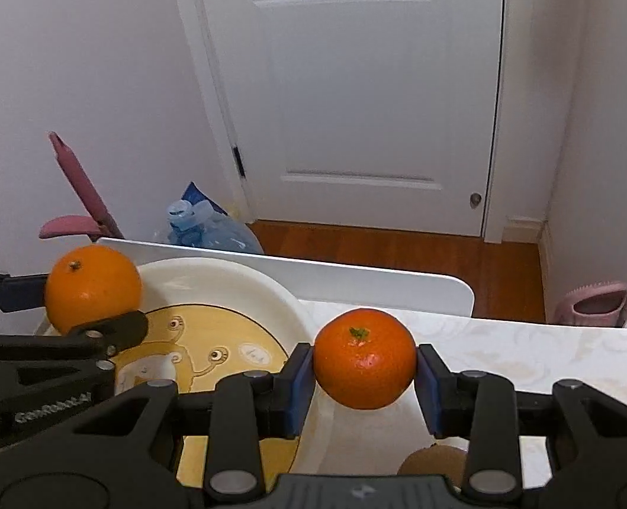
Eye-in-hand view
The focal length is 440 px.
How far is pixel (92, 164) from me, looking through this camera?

Around 868 mm.

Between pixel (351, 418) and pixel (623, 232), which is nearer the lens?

The closer one is pixel (351, 418).

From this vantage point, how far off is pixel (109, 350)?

About 179 mm from the camera.

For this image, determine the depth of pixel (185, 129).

Looks like 1184 mm.

